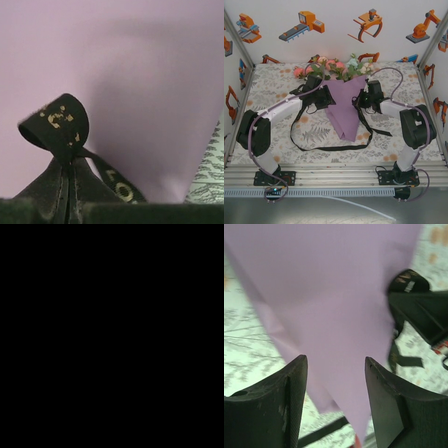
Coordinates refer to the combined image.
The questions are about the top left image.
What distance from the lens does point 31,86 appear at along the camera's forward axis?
0.679 ft

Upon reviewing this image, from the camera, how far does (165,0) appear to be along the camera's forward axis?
0.523ft

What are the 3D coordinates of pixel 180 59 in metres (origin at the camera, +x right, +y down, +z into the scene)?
(0.037, -0.028, 0.162)

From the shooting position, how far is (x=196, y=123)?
16.6 centimetres

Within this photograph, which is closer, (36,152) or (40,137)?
(40,137)

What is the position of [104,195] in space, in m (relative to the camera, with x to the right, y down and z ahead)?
(-0.002, 0.025, 0.085)

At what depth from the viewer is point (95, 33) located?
0.179 meters

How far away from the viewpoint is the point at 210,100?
0.529 feet

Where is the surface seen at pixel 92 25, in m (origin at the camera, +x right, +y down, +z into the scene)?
(-0.012, -0.054, 0.179)

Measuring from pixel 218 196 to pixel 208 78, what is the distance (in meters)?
0.065

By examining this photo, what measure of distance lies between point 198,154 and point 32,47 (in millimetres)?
131

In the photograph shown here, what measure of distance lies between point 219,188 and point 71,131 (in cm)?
9.3

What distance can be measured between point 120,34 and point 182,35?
0.115 ft

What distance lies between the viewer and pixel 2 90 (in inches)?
8.77

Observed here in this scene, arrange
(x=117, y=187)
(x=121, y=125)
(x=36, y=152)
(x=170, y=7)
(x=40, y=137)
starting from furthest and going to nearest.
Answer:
(x=36, y=152) > (x=121, y=125) > (x=170, y=7) > (x=117, y=187) > (x=40, y=137)

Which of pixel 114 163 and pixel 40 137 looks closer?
pixel 40 137

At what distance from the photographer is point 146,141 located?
0.178 meters

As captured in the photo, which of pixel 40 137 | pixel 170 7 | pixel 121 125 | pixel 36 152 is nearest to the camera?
pixel 40 137

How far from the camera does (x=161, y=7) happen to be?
6.34 inches

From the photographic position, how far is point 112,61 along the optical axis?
178 millimetres

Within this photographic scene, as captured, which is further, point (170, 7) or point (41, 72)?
point (41, 72)

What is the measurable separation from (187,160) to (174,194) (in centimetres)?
2.3

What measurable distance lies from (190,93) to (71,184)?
9.5cm
